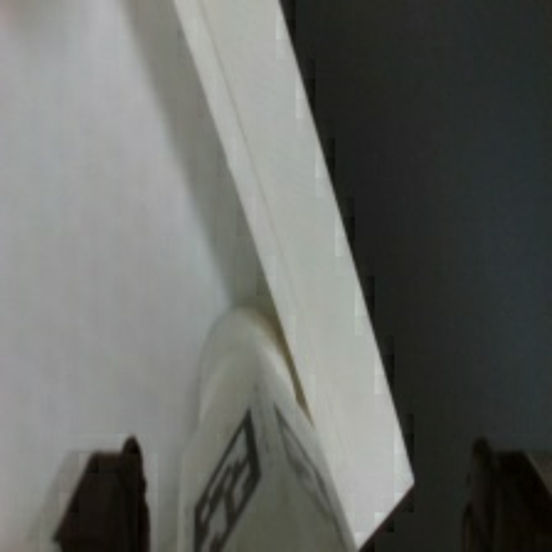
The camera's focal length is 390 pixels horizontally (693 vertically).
depth of the spot at (x=242, y=457)
0.092 m
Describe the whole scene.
A long white bar or edge slants from the top down towards the lower right, with a pale, softly shadowed surface on its left and a dark grey area on its right. At the bottom, a whitish object with a rounded end and black-and-white square markings sits against the bar. Dark gripper parts show at the lower left and lower right, and the image is blurry.
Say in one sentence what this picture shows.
A close, blurry view shows a long white bar slanting between a pale surface and a dark area, with a whitish object carrying a black-and-white marker at the bottom.
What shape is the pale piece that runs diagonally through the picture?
Long, straight and bar-like
How far is the spot at pixel (x=154, y=358) located from the spot at (x=242, y=457)?
0.071 m
